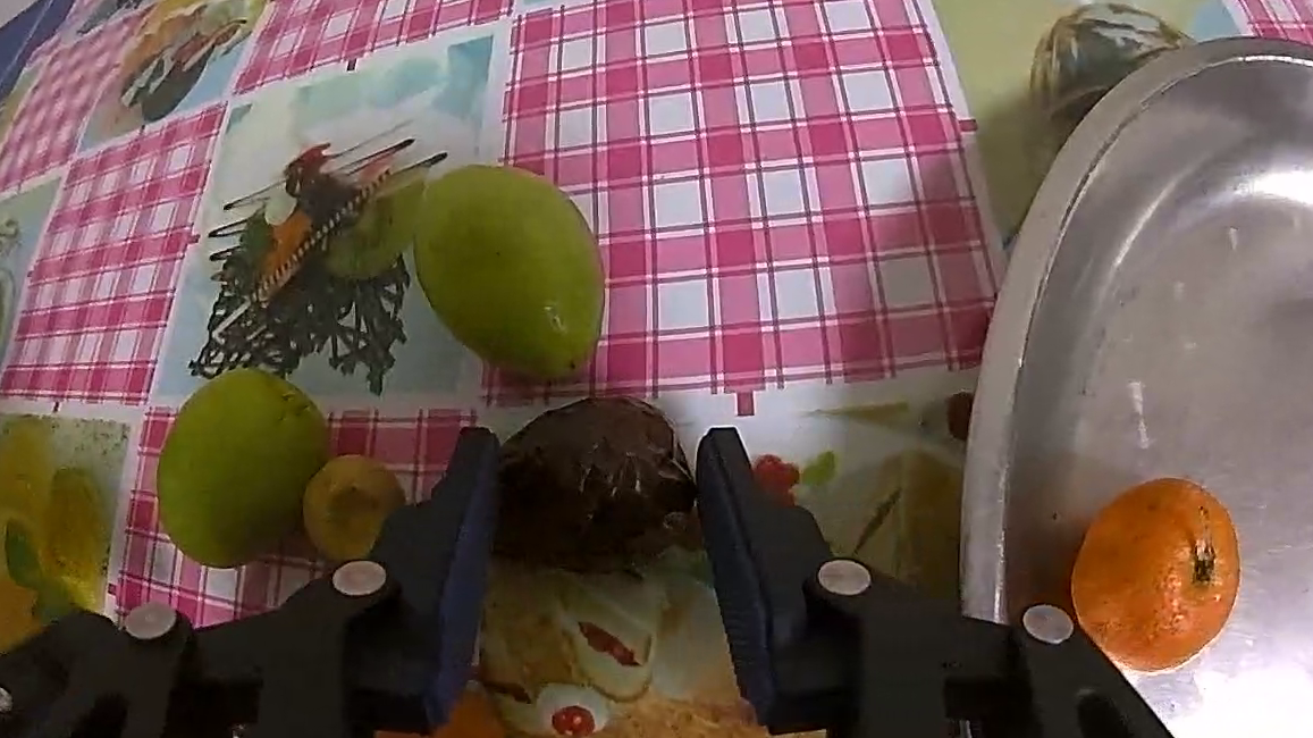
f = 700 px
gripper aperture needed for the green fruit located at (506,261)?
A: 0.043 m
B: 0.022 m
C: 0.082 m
A: 0.043 m
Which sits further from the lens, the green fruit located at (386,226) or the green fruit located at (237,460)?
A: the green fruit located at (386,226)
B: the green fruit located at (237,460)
A: the green fruit located at (386,226)
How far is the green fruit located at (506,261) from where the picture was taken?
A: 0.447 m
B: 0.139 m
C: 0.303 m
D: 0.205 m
B: 0.139 m
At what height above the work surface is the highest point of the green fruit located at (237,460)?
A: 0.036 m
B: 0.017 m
A: 0.036 m
